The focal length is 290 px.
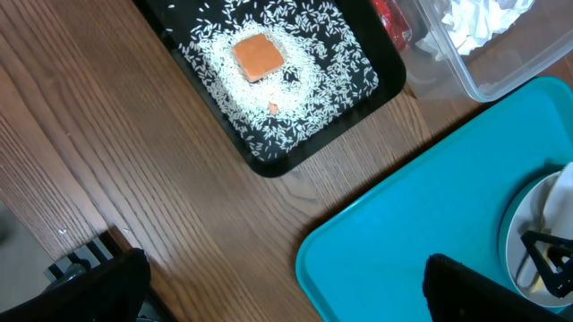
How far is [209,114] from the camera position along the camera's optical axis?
305mm

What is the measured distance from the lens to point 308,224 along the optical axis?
33.6 centimetres

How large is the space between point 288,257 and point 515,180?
0.31 m

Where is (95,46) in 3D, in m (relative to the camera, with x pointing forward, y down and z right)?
(0.279, -0.112, -0.187)

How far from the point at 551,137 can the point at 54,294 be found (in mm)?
513

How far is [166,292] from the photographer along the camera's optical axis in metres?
0.32

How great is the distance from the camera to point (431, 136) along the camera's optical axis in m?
0.35

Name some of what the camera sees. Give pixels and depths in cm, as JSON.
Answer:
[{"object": "orange cube", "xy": [260, 55], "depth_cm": 28.2}, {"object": "black tray", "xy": [359, 98], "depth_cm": 32.8}]

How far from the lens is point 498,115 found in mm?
364

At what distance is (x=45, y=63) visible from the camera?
274mm

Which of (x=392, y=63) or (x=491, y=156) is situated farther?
(x=491, y=156)

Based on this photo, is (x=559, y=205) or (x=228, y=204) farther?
(x=559, y=205)

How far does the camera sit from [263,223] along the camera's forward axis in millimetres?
327

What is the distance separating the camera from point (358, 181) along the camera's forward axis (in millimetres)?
342

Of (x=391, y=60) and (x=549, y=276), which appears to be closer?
(x=391, y=60)

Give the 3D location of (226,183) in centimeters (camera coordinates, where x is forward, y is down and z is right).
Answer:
(31.5, 2.3, -6.7)

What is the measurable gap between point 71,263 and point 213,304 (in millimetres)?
149

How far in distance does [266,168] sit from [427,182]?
20.0 centimetres
